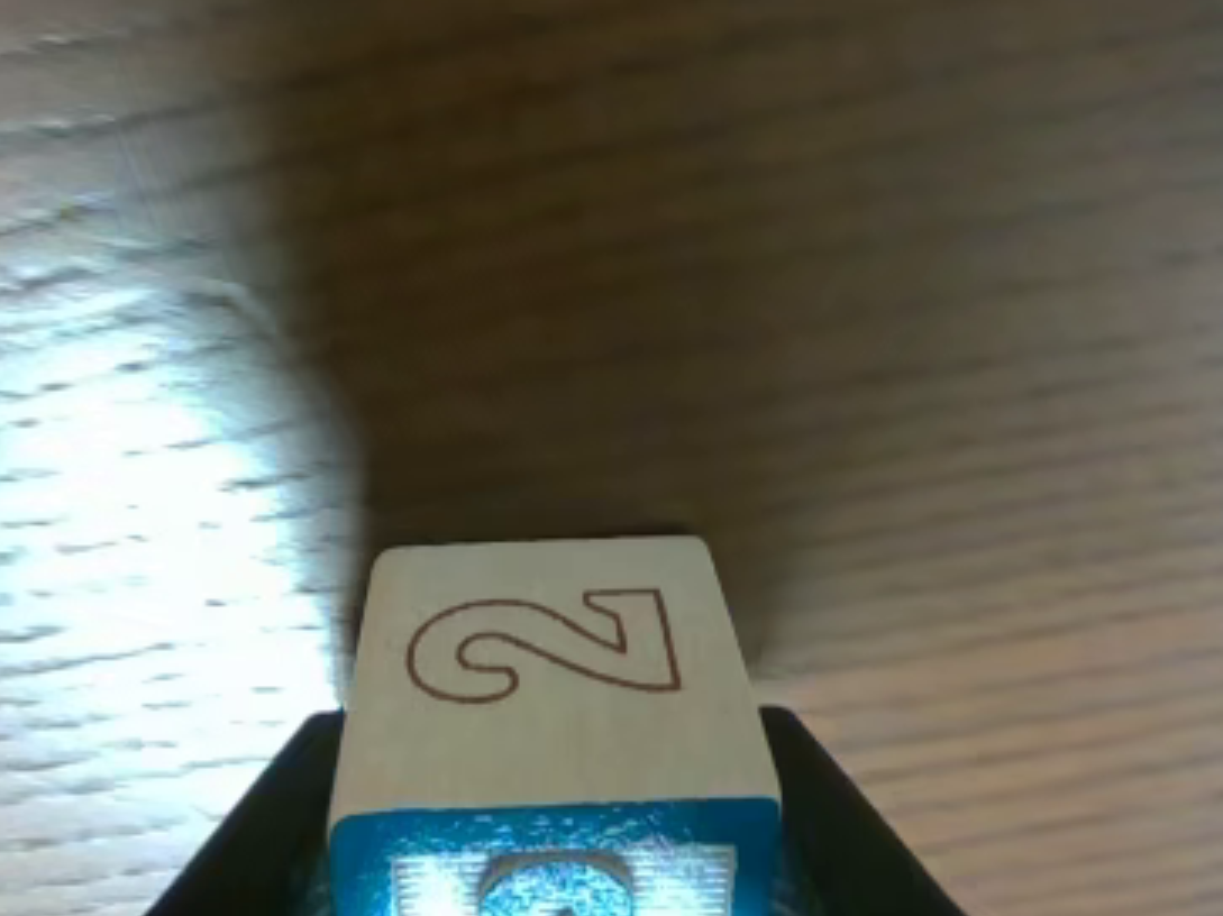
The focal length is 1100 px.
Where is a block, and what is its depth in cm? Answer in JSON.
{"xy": [557, 776], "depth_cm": 7.2}
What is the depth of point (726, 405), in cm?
9.3
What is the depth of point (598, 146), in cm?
8.3
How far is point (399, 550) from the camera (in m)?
0.096
